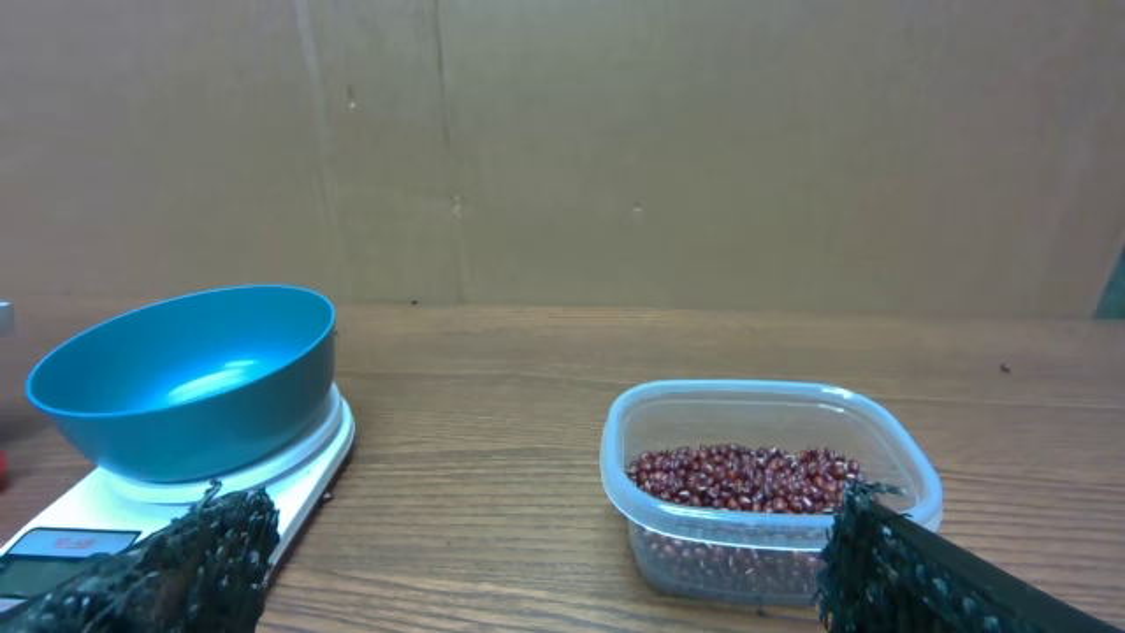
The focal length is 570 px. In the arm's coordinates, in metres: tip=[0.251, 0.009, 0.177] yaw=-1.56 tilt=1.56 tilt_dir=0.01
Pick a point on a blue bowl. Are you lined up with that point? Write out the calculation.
Blue bowl: at (134, 380)
Spot straight below the gripper: below the picture
Offset right in the picture ≈ -0.293 m
Offset up in the picture ≈ 0.260 m
Picture right, in the arm's axes = (cos(yaw), sin(yaw)) = (cos(-1.56), sin(-1.56)) = (0.011, -1.000)
Picture up, in the arm's axes = (-sin(yaw), cos(yaw)) = (1.000, 0.011)
Move = offset right × picture right + offset up × picture up = -0.293 × (0.011, -1.000) + 0.260 × (1.000, 0.011) = (0.257, 0.296) m
Target = tip + move = (0.251, 0.009) + (0.257, 0.296) = (0.508, 0.305) m
Length of the move = √(0.257² + 0.296²) = 0.392 m
Lined up (within 0.02 m)? 0.392 ≥ 0.02, so no
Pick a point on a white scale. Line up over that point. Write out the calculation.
White scale: at (111, 510)
Spot straight below the gripper: below the picture
Offset right in the picture ≈ -0.265 m
Offset up in the picture ≈ 0.180 m
Picture right, in the arm's axes = (cos(yaw), sin(yaw)) = (cos(-1.56), sin(-1.56)) = (0.011, -1.000)
Picture up, in the arm's axes = (-sin(yaw), cos(yaw)) = (1.000, 0.011)
Move = offset right × picture right + offset up × picture up = -0.265 × (0.011, -1.000) + 0.180 × (1.000, 0.011) = (0.177, 0.267) m
Target = tip + move = (0.251, 0.009) + (0.177, 0.267) = (0.428, 0.276) m
Length of the move = √(0.177² + 0.267²) = 0.320 m
Already lined up (within 0.02 m)? 0.320 ≥ 0.02, so no
